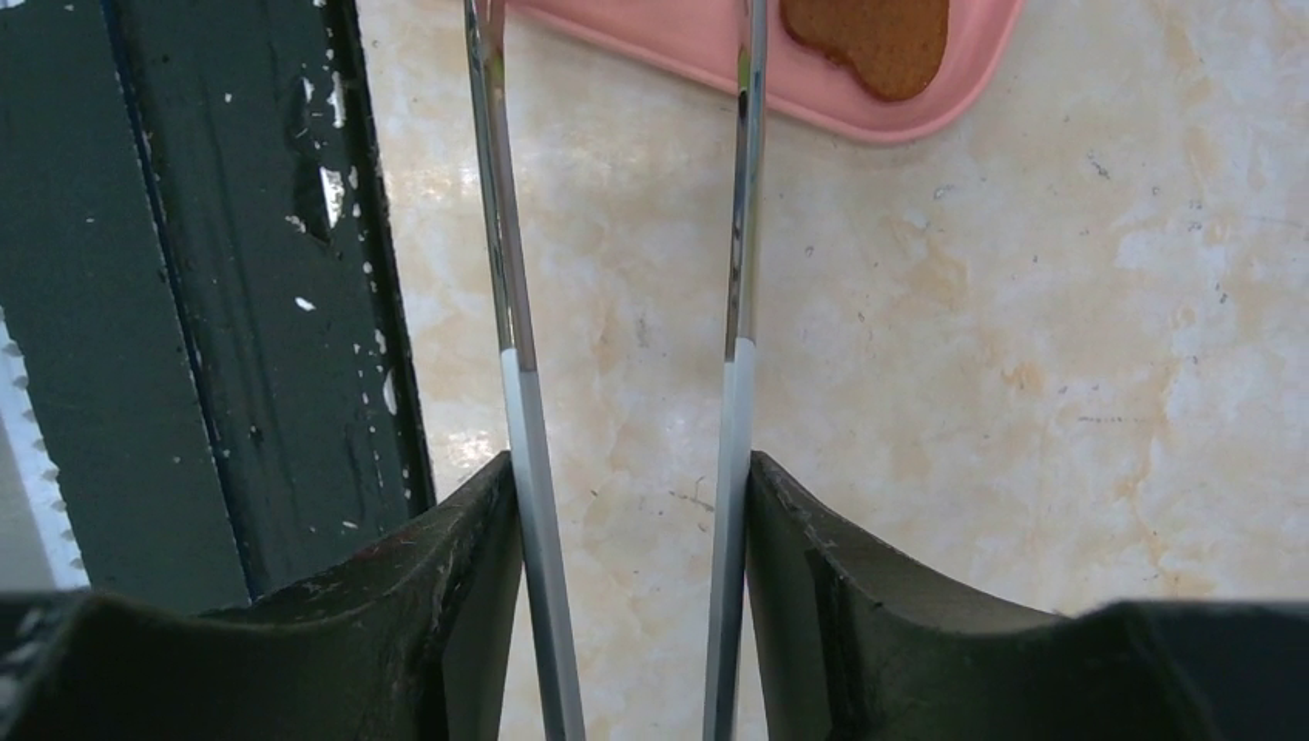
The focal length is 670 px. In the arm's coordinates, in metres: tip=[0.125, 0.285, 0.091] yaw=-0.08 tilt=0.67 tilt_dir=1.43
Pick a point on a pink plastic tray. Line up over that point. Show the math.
Pink plastic tray: pixel (670, 31)
Where the gripper would land: (629, 387)
Offset right in the picture: about 0.012 m
Offset up in the picture: about 0.110 m
Picture right, in the arm's axes = (cos(yaw), sin(yaw)) = (cos(-0.08), sin(-0.08)) = (0.997, -0.080)
Picture up, in the arm's axes = (-sin(yaw), cos(yaw)) = (0.080, 0.997)
Move = offset right * picture right + offset up * picture up = 0.012 * (0.997, -0.080) + 0.110 * (0.080, 0.997) = (0.021, 0.109) m
Target = tip + move = (0.125, 0.285) + (0.021, 0.109) = (0.146, 0.394) m
Length of the move = sqrt(0.021^2 + 0.109^2) = 0.111 m
Lined up to begin with (within 0.02 m)? 0.111 >= 0.02, so no
